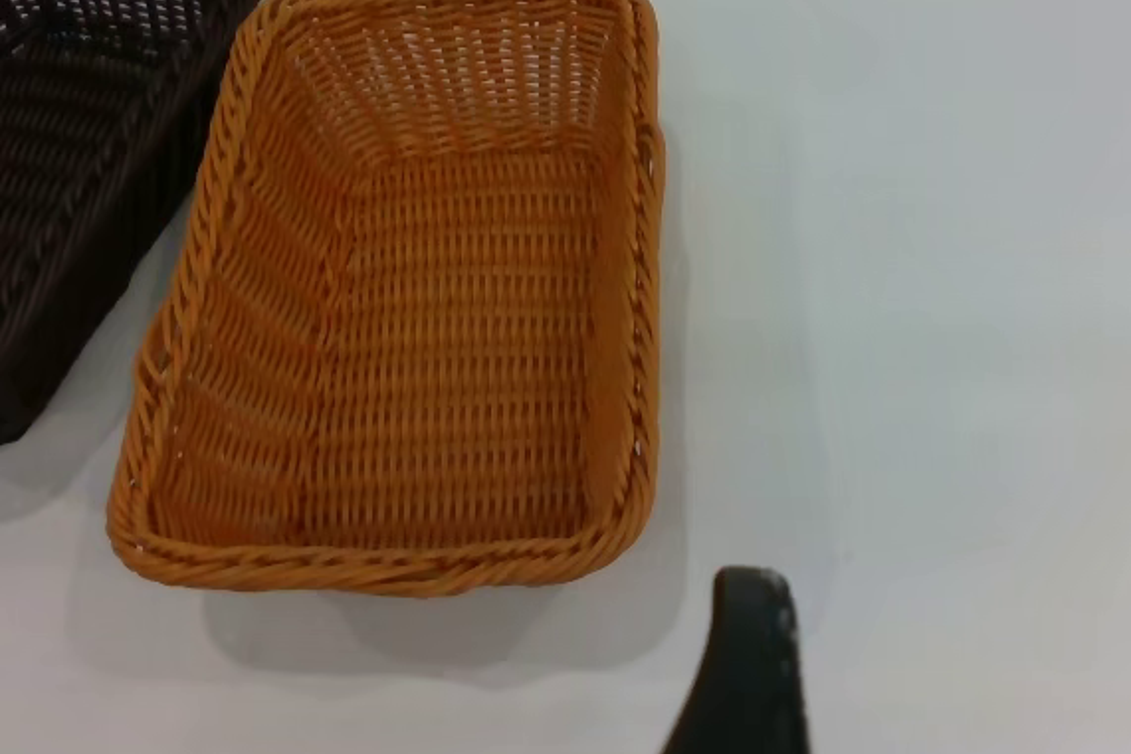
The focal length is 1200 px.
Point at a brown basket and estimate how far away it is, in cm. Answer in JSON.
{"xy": [399, 361], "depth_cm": 56.0}
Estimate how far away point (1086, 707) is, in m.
0.46
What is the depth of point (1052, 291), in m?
0.57
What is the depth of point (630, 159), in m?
0.52
